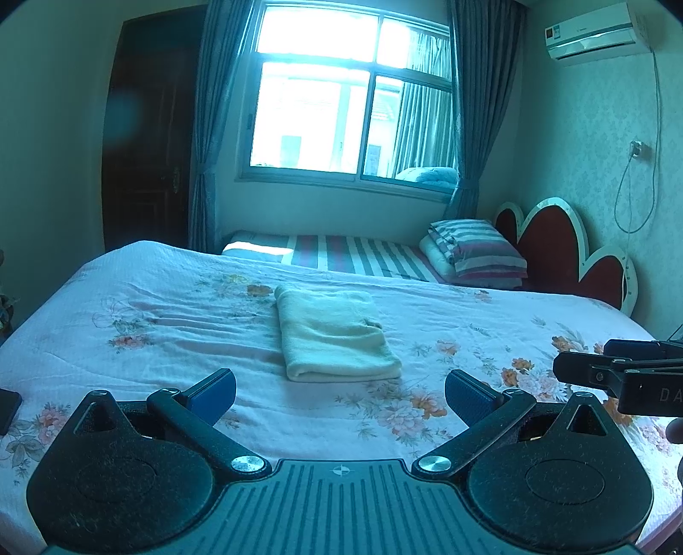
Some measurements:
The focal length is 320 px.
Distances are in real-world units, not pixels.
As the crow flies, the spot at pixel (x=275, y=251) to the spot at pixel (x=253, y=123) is 1.0 metres.
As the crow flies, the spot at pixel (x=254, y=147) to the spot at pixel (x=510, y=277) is 2.0 metres.
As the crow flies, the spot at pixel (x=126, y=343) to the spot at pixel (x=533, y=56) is 2.9 metres.
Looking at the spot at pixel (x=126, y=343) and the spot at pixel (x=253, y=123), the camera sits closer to the spot at pixel (x=126, y=343).
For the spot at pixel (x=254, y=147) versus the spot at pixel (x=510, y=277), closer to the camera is the spot at pixel (x=510, y=277).
